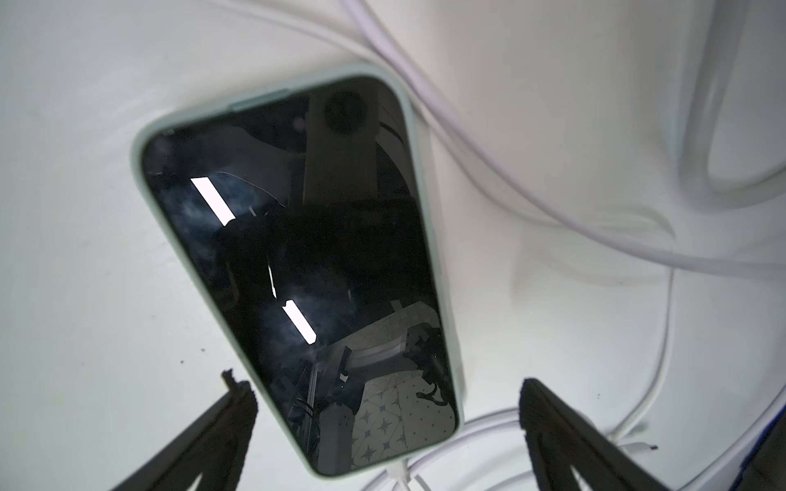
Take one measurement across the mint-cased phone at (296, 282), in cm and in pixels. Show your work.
Physical size ≈ 8.1 cm
Edges: (210, 307), (436, 244)
Apparent size = sqrt((436 - 210)^2 + (307 - 244)^2) = 235 px
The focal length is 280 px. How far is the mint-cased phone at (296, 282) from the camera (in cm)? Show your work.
Depth = focal length * physical size / apparent size = 280 * 8.1 / 235 = 9.7 cm
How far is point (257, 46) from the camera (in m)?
0.073
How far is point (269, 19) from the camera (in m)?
0.072
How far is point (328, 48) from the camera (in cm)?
7.6
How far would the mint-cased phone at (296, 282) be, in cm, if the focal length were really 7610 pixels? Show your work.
Depth = focal length * physical size / apparent size = 7610 * 8.1 / 235 = 262.3 cm
